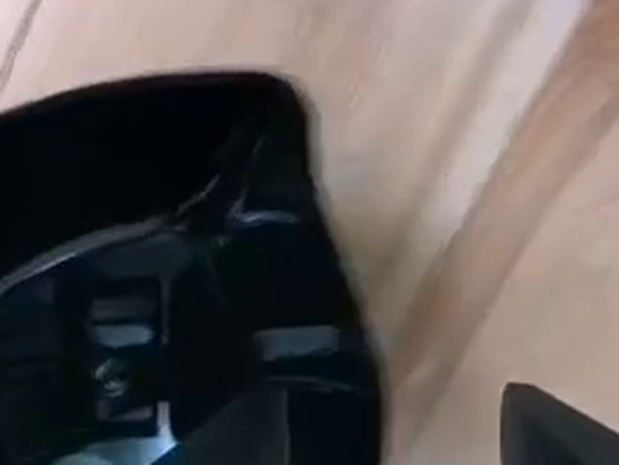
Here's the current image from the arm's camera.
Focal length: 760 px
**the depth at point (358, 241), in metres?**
0.130 metres

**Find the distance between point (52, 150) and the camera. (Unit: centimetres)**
11.1 centimetres

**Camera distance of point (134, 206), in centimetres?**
11.7 centimetres

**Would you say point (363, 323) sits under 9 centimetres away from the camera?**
no

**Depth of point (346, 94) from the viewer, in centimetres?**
13.0 centimetres

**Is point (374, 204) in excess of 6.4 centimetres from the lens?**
yes

